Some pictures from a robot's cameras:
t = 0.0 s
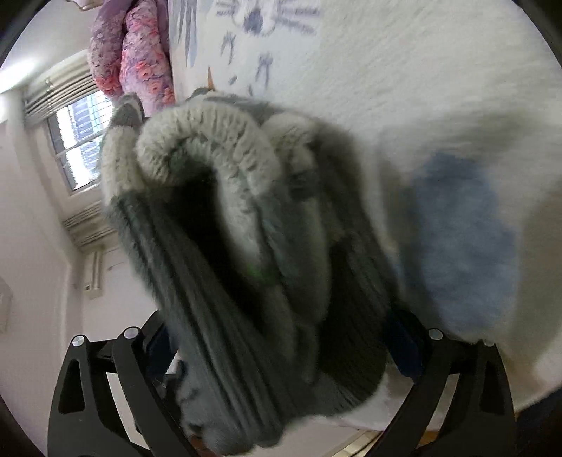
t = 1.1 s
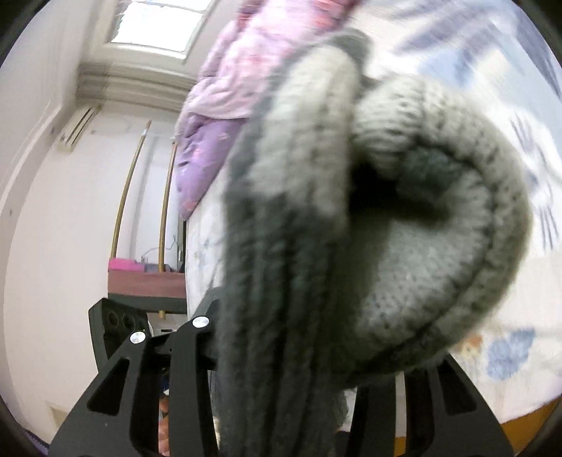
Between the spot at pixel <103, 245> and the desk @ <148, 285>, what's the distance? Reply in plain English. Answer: ~77.5 centimeters
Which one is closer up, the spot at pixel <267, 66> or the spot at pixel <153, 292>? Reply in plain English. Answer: That would be the spot at pixel <267, 66>.
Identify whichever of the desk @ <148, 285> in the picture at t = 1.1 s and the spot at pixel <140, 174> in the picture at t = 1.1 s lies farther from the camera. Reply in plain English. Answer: The spot at pixel <140, 174> in the picture at t = 1.1 s sits farther back.
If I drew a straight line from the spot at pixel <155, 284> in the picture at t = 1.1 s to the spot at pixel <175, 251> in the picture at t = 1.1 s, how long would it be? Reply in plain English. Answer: I get 61.6 centimeters.
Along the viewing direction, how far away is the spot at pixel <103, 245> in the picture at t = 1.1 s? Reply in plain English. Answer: The camera is 164.6 centimeters from the spot at pixel <103, 245> in the picture at t = 1.1 s.
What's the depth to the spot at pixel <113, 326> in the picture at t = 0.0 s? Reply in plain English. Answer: 193.3 centimeters, roughly.
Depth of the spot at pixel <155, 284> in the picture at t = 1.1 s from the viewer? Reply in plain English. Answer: It's about 154.4 centimeters away.
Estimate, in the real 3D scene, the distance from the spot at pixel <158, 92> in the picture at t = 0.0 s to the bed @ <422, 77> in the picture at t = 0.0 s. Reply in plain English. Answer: About 63.0 centimeters, straight-line.
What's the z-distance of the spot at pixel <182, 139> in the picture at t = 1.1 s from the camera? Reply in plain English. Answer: Roughly 132.8 centimeters from the viewpoint.
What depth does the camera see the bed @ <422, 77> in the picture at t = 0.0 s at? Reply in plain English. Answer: Estimated at 4.1 centimeters.
